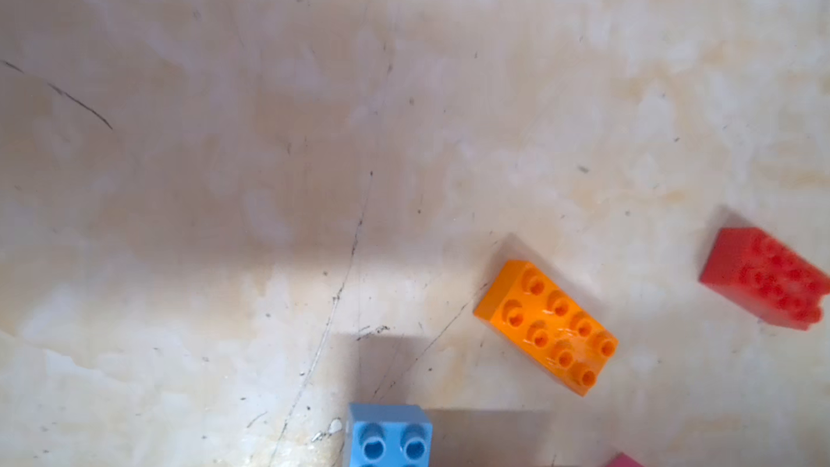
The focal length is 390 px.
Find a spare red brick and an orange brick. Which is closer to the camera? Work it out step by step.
Spare red brick: at (766, 277), depth ≈ 20.4 cm
Orange brick: at (548, 325), depth ≈ 18.0 cm
Compare the depths: 18.0 < 20.4
Answer: orange brick
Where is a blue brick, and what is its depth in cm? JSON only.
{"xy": [382, 462], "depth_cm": 15.0}
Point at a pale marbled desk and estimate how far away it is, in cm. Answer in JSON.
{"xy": [70, 310], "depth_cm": 15.3}
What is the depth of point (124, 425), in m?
0.162
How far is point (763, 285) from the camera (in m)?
0.205
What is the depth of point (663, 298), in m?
0.216
